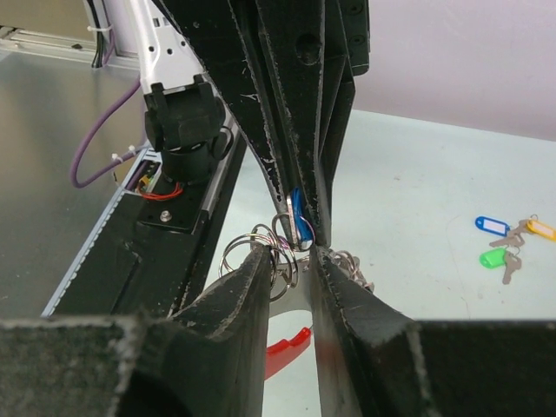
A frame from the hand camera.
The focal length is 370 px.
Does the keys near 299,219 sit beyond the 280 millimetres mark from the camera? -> No.
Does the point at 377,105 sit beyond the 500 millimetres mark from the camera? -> Yes.
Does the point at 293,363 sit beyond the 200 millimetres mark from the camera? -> Yes.
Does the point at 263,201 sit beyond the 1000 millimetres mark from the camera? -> No.
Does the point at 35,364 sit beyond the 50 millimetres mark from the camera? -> No.
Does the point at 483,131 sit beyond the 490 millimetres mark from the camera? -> Yes.
